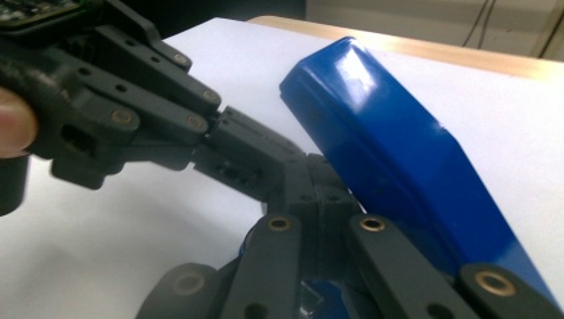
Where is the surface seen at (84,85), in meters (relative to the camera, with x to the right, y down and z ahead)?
(-0.053, -0.020, 0.077)

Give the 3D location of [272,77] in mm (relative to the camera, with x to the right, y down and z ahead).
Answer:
(-9, -81, 282)

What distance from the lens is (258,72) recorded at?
0.293 metres

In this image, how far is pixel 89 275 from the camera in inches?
5.63

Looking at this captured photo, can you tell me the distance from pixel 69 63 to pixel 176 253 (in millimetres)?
102

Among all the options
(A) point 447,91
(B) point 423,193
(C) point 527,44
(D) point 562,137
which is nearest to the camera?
(B) point 423,193

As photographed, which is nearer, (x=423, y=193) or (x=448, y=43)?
(x=423, y=193)

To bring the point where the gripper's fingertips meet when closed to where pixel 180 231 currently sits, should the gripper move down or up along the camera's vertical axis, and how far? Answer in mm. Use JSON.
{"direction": "down", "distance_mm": 31}

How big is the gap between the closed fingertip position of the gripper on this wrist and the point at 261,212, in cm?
5.9

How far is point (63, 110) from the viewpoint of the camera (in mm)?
72

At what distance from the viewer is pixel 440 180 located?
0.068m

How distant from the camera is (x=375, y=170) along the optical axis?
0.225ft

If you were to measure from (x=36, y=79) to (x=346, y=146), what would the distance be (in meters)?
0.078

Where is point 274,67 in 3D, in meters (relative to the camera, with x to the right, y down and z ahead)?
(-0.006, -0.096, 0.298)

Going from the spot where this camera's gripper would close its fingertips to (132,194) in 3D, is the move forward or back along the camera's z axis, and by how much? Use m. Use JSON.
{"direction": "forward", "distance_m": 0.070}

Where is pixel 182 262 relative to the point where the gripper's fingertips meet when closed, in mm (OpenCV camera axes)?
(-58, 43, 32)

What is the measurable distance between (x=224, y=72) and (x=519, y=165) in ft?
0.843

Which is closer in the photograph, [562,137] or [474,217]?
[474,217]

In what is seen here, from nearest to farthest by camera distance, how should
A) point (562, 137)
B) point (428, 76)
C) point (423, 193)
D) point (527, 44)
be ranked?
point (423, 193) < point (562, 137) < point (428, 76) < point (527, 44)

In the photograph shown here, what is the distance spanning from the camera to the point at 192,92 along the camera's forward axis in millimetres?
104

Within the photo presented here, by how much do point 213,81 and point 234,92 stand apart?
0.035m

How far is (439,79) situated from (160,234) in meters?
0.253

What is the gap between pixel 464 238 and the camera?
0.067 m

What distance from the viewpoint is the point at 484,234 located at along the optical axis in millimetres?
70

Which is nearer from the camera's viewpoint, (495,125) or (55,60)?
(55,60)

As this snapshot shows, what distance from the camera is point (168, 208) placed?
172mm

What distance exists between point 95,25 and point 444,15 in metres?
1.344
